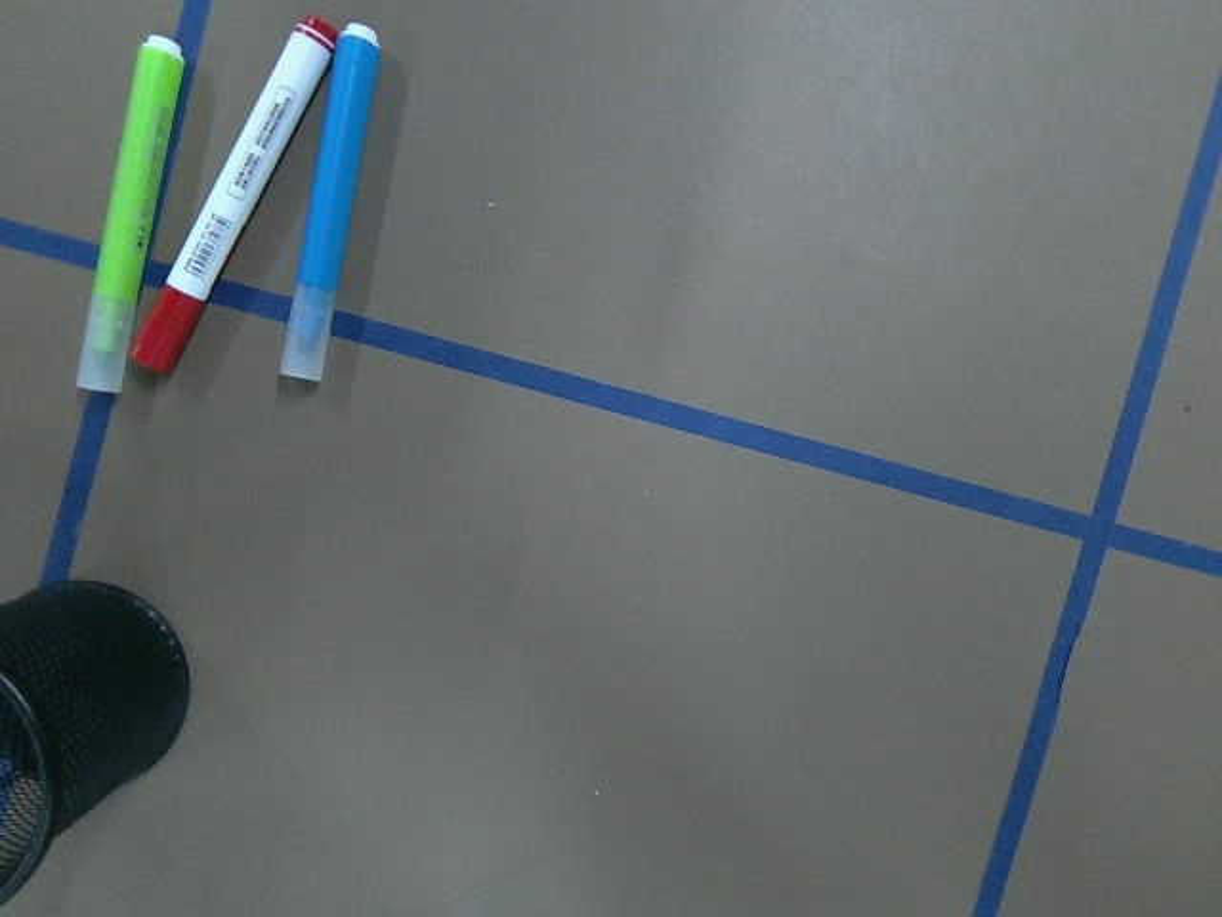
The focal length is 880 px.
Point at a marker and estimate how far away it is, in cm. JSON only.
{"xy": [159, 58], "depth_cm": 32.3}
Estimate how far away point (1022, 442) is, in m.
0.35
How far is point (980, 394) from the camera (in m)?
0.35
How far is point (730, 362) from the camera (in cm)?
34.6
